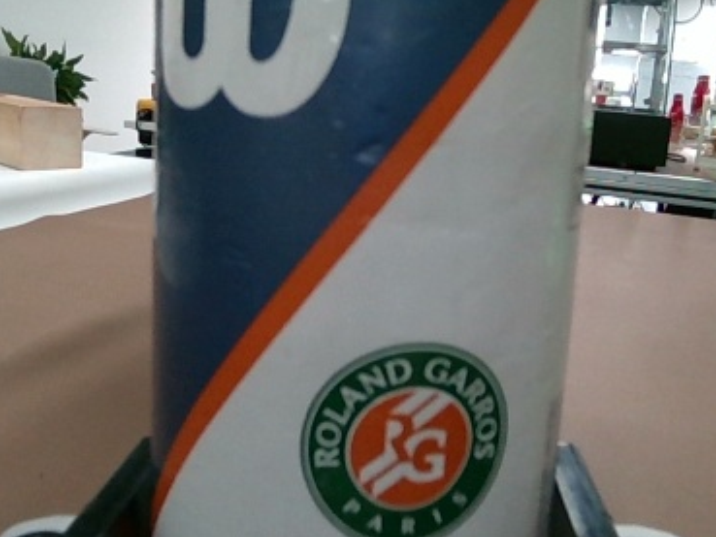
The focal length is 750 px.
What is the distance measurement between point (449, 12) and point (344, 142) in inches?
0.81

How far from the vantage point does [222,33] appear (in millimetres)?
95

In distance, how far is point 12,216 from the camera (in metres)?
0.805

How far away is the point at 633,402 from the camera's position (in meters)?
0.415

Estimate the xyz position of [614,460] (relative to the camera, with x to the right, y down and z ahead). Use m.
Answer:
(0.120, 0.089, 0.350)

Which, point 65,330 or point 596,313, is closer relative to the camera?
point 65,330

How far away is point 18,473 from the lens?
0.311 metres

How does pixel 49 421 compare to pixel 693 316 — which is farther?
pixel 693 316

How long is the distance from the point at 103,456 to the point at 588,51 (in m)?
0.286

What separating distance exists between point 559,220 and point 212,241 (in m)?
0.050

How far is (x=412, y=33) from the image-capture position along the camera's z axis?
9.0cm

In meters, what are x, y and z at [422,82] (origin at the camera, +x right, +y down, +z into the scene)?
(0.008, -0.023, 0.092)

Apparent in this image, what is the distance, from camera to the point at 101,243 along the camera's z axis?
2.218ft

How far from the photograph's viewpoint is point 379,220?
0.097 m

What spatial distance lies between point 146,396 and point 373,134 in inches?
12.66

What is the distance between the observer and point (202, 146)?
10.1 cm

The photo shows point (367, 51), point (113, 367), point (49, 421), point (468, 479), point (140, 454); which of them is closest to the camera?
point (367, 51)

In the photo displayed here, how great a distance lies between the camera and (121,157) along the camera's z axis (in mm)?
1289

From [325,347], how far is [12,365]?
0.361 m

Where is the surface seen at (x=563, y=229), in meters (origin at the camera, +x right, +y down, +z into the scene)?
(0.031, -0.006, 0.110)

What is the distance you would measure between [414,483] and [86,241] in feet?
2.046

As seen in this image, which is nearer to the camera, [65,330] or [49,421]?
[49,421]

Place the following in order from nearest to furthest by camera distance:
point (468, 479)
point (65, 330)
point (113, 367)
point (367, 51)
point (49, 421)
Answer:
point (367, 51), point (468, 479), point (49, 421), point (113, 367), point (65, 330)
